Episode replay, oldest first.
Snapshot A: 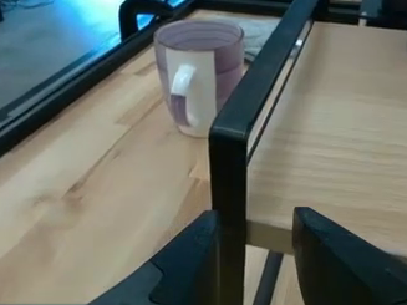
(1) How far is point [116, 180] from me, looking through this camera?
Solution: approx. 377 millimetres
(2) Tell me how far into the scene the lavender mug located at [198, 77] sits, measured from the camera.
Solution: approx. 367 millimetres
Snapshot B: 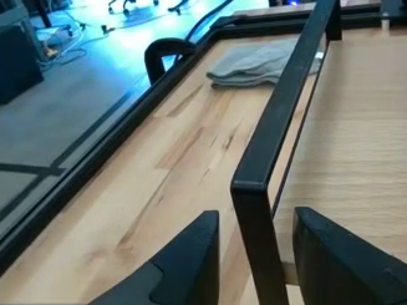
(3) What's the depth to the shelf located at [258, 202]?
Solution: approx. 116 millimetres
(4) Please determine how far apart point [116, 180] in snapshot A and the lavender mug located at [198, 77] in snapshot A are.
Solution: approx. 121 millimetres
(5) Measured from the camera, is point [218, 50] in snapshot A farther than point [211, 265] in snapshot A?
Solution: yes
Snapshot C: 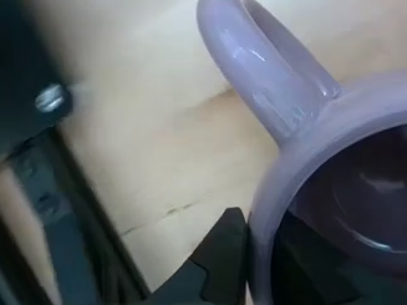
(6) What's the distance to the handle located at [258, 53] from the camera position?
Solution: approx. 95 millimetres
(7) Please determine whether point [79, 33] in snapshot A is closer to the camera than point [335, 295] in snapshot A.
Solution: no
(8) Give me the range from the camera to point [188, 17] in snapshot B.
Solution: approx. 4017 millimetres
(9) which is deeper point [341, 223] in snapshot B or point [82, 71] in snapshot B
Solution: point [82, 71] in snapshot B
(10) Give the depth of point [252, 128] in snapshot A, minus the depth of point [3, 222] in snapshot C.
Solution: -93 millimetres
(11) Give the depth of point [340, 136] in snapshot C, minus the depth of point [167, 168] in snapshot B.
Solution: -383 millimetres
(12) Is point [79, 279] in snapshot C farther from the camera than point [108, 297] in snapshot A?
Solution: yes
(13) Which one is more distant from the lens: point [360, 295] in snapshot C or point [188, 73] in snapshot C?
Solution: point [188, 73] in snapshot C
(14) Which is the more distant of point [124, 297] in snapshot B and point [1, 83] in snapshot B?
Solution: point [1, 83] in snapshot B
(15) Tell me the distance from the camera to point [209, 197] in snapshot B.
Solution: approx. 404 millimetres
